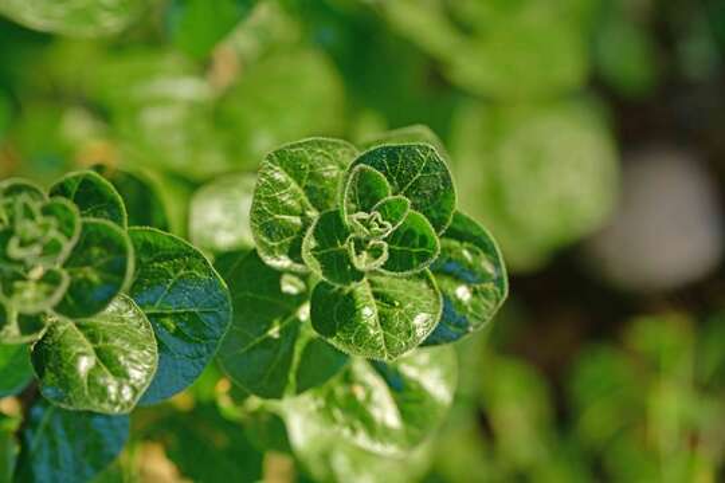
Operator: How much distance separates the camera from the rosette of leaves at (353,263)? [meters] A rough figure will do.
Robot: Approximately 0.37 meters
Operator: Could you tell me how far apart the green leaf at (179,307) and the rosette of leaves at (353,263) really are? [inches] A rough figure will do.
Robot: Approximately 2 inches
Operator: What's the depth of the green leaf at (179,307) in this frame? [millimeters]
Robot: Approximately 367 millimeters
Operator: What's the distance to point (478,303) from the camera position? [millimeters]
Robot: Approximately 385 millimeters
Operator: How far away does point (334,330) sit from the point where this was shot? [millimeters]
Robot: Approximately 369 millimeters
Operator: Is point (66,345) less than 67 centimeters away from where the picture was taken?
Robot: Yes
